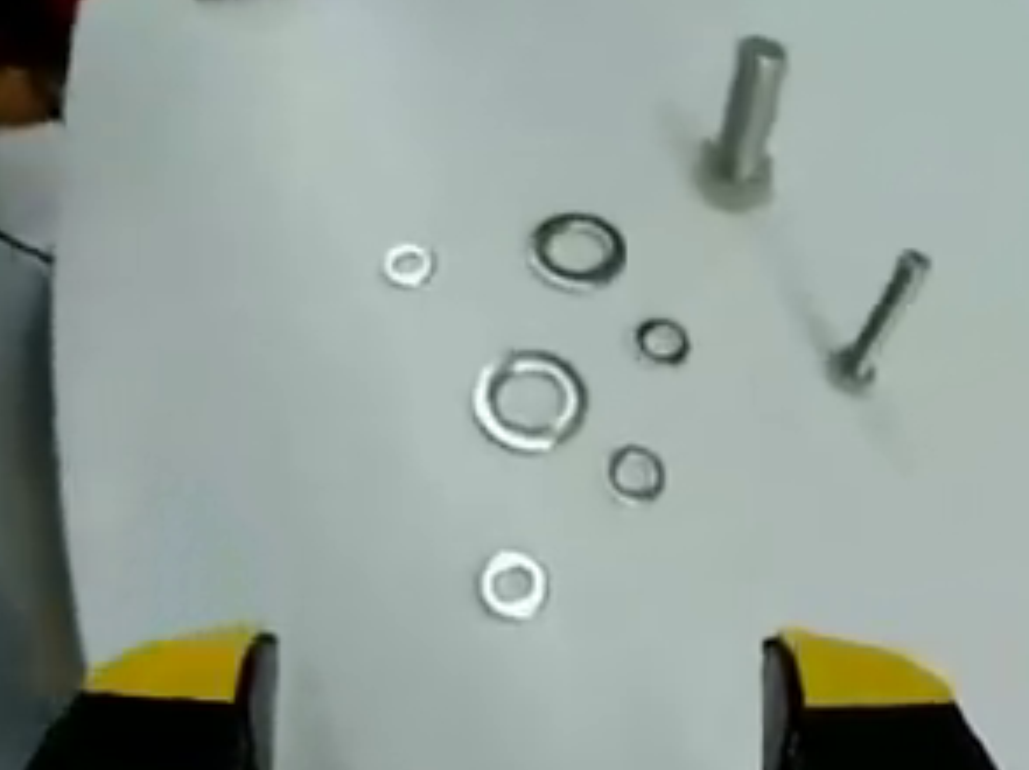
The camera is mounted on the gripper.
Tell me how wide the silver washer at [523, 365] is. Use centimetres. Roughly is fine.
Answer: It measures about 3 centimetres.
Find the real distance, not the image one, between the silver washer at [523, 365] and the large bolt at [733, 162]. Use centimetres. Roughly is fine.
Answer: Roughly 11 centimetres in a straight line.
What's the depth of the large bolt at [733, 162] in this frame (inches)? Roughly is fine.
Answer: Depth: 10 inches.
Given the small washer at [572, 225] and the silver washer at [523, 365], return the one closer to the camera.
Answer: The silver washer is nearer.
